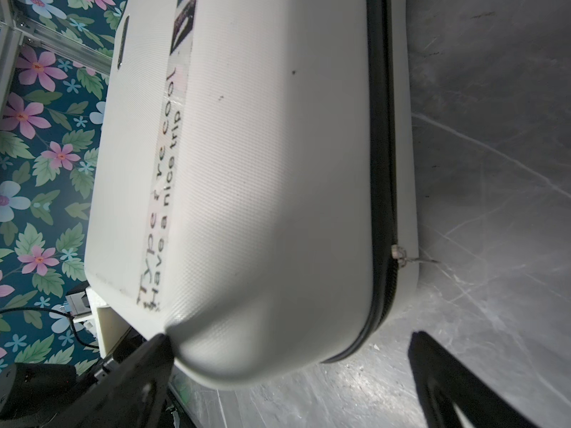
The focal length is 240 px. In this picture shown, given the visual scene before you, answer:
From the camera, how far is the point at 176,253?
0.097m

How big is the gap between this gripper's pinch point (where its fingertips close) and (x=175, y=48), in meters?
0.146

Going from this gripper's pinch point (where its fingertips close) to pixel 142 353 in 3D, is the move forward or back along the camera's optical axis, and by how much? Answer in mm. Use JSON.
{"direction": "back", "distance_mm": 18}

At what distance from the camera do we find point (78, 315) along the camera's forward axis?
11.38 inches

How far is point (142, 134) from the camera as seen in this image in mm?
147

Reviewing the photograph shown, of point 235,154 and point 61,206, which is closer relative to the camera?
point 235,154

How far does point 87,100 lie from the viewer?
657mm

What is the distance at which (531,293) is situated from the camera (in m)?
0.167

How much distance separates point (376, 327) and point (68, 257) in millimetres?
805

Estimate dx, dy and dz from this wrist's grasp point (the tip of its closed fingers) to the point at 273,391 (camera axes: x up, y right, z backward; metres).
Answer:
(-0.177, -0.016, -0.236)

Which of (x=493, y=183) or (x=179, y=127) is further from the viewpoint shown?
(x=493, y=183)

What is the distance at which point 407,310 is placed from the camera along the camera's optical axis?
0.224m

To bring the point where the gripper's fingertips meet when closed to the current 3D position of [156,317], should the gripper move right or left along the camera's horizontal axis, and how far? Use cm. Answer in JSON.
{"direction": "left", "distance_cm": 5.4}

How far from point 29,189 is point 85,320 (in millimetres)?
518

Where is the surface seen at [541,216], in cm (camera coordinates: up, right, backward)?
(-0.2, 18.3, -16.8)

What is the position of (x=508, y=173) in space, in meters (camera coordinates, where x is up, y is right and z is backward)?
(0.030, 0.174, -0.184)

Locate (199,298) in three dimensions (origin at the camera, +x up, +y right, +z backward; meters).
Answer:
(-0.029, -0.032, -0.090)

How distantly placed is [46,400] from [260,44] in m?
0.426

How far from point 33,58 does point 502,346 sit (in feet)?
3.230

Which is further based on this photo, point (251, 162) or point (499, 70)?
point (499, 70)

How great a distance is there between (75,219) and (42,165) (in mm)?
142

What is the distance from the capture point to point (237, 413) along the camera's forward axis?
38.3cm

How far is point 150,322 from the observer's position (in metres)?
0.107

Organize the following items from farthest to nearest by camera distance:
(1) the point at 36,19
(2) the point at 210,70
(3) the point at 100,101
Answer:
(3) the point at 100,101 → (1) the point at 36,19 → (2) the point at 210,70

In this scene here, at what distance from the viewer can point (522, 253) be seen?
173 millimetres

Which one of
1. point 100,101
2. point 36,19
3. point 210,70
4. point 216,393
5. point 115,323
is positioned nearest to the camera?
point 210,70

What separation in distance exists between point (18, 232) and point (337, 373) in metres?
0.770
